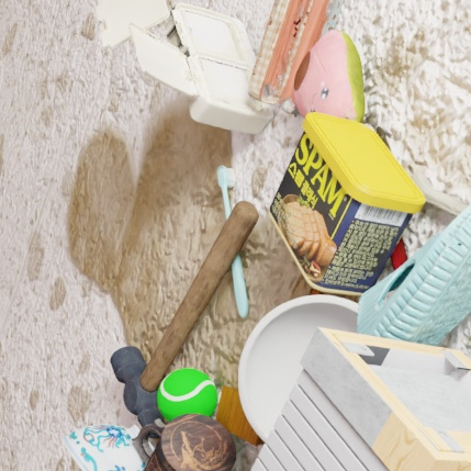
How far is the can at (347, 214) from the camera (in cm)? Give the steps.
Opposite edges: (370, 126), (309, 287)
Physical size across the line of sight ≈ 15.2 cm
Size in pixels = sqrt((370 - 309)^2 + (287 - 126)^2) = 172 px
Focal length ≈ 1010 px
Depth = focal length * physical size / size in pixels = 1010 * 15.2 / 172 = 89.3 cm
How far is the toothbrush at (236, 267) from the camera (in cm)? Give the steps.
Opposite edges: (223, 165), (246, 317)
Physical size across the line of sight ≈ 16.8 cm
Size in pixels = sqrt((246 - 223)^2 + (317 - 165)^2) = 154 px
Depth = focal length * physical size / size in pixels = 1010 * 16.8 / 154 = 110.2 cm
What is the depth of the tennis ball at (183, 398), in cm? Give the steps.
Opposite edges: (156, 394), (219, 394)
Physical size across the line of sight ≈ 6.9 cm
Size in pixels = 219 - 156 = 63 px
Depth = focal length * physical size / size in pixels = 1010 * 6.9 / 63 = 110.6 cm
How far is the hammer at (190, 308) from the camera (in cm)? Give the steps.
Opposite edges: (249, 202), (139, 424)
Physical size across the line of sight ≈ 27.7 cm
Size in pixels = sqrt((249 - 139)^2 + (424 - 202)^2) = 248 px
Depth = focal length * physical size / size in pixels = 1010 * 27.7 / 248 = 112.8 cm
